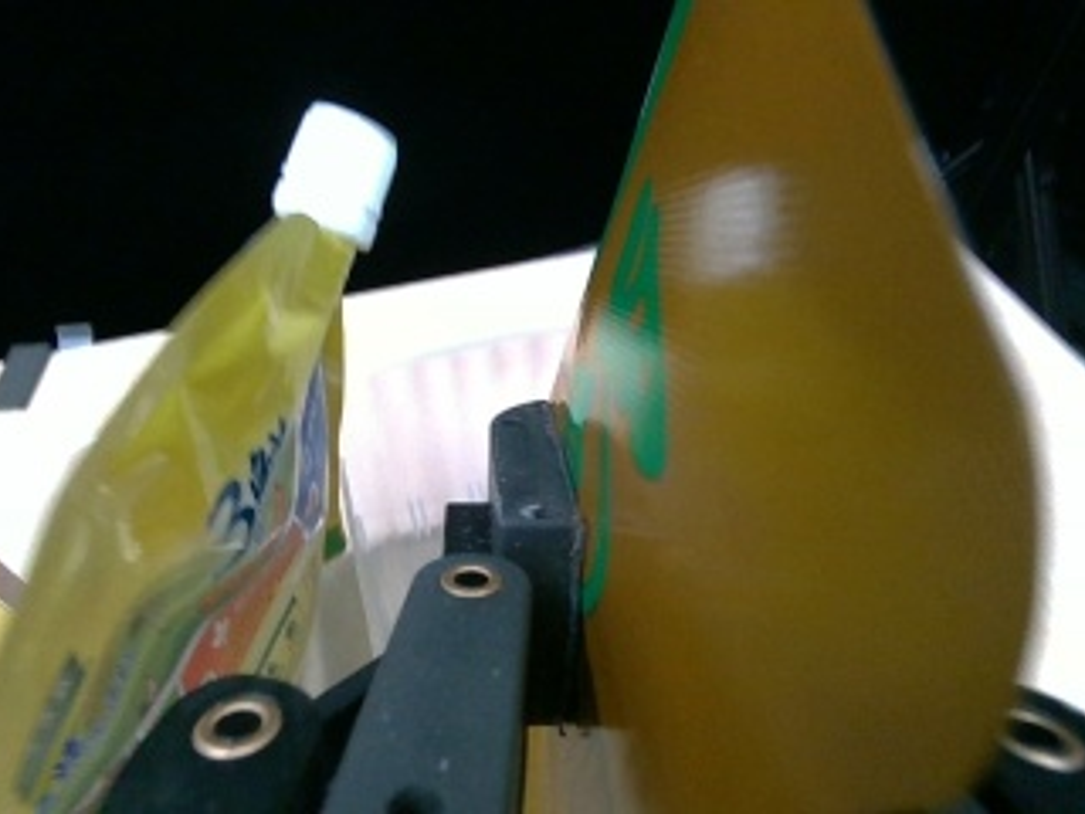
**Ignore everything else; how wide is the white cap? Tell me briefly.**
Around 21 mm, I'd say.

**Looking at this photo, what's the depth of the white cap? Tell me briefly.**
Maybe 143 mm.

